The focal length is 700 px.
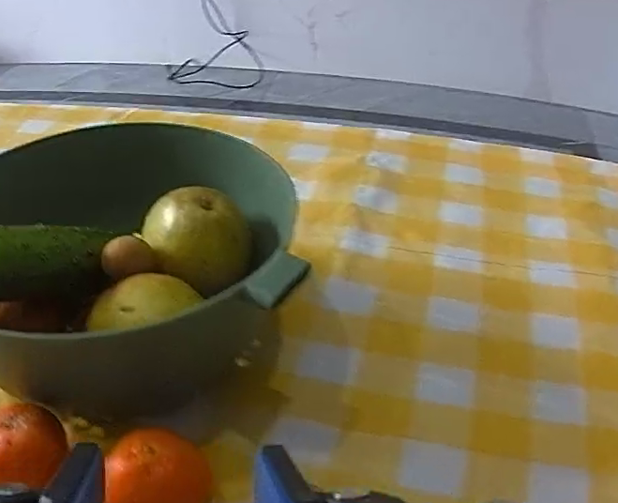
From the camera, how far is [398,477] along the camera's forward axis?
30.2 centimetres

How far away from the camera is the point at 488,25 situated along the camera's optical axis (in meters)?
1.58

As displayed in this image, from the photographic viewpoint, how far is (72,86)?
66.47 inches

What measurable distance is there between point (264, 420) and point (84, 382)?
93 mm

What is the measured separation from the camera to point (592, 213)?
48.7 centimetres

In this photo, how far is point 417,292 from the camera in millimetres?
409

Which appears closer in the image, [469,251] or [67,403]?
[67,403]

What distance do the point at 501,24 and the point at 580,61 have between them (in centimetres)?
21.3

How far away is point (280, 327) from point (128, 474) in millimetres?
141

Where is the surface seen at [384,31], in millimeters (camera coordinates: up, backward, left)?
(528, -1642, -195)

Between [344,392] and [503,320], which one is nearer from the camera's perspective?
[344,392]

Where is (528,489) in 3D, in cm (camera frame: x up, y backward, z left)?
(-10.4, -29.6, -10.3)

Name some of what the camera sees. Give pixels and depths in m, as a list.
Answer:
- green bowl [42, 364]: 0.262 m

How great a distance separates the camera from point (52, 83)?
172.2cm

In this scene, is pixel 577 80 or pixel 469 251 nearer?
pixel 469 251

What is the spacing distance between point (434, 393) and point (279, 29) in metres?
1.48

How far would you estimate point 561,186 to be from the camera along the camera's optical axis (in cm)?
51.8

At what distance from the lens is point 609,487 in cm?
29.6
